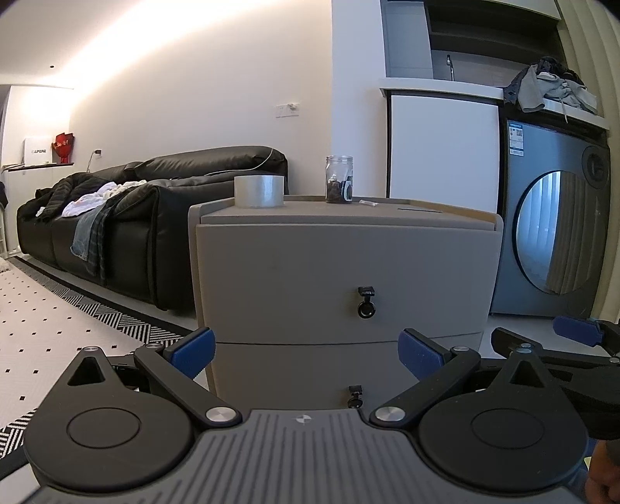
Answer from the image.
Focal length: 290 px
Q: In this picture, how far from the camera is the grey front-loading washing machine seen at 554,233? [inches]
A: 33.1 inches
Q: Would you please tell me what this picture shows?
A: It shows a home interior seen from behind a gripper, with a grey drawer cabinet in front, a black sofa on the left and a washing machine on the right.
Q: Camera distance of point 203,234? [inches]
A: 12.9 inches
Q: Which object has the greater depth, the long black sofa seen at 116,217 or point 382,246?
A: the long black sofa seen at 116,217
Q: Could you figure out which of point 213,113 and the grey drawer cabinet seen at 341,271 is farther away?
A: point 213,113
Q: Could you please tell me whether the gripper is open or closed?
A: The gripper is open.
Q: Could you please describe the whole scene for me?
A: A gripper faces a grey drawer cabinet with black pulls, and a glass jar and a pale cylindrical object sit on top of it. To the left is a black sofa with clothes draped over it, beside a light rug with black dots and a patterned border. To the right, a grey front-loading washing machine stands under a counter with more clothes piled on it.
